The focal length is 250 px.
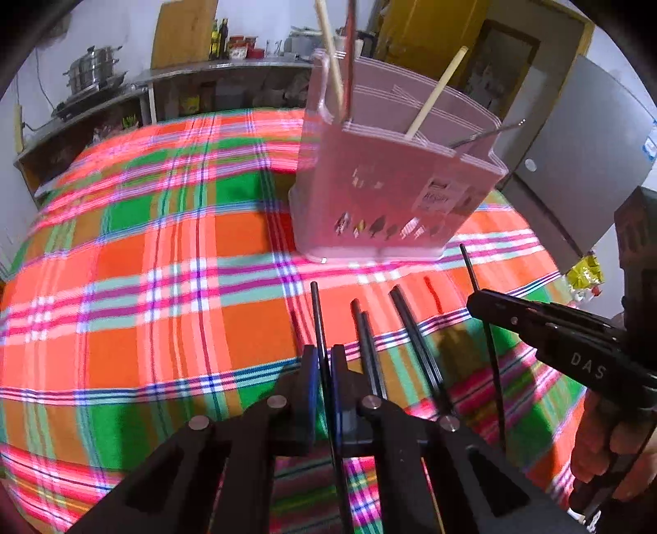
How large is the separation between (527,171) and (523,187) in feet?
0.253

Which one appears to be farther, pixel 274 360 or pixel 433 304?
pixel 433 304

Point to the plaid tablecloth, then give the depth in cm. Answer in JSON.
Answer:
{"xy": [164, 267], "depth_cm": 15.9}

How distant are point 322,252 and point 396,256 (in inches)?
2.61

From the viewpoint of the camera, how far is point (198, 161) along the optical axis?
0.228m

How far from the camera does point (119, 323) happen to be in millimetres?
129

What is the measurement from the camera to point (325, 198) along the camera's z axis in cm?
15.2

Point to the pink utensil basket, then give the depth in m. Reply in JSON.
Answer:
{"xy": [386, 192], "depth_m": 0.151}

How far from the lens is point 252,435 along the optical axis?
0.208 feet

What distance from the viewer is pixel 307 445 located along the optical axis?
0.068 m

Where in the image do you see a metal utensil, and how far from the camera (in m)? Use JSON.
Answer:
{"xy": [488, 134], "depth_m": 0.145}

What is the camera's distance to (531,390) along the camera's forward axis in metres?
0.165

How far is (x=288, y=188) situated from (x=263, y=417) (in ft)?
0.683

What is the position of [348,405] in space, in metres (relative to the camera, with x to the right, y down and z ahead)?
(0.007, 0.040, 0.079)

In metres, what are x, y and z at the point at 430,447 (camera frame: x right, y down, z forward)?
(0.034, 0.052, 0.065)

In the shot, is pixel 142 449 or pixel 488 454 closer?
pixel 488 454

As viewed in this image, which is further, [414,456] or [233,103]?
[233,103]

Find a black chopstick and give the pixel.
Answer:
(317,316)

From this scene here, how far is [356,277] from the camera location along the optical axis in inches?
7.57

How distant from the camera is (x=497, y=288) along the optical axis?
0.730 feet

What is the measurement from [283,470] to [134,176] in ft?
1.020
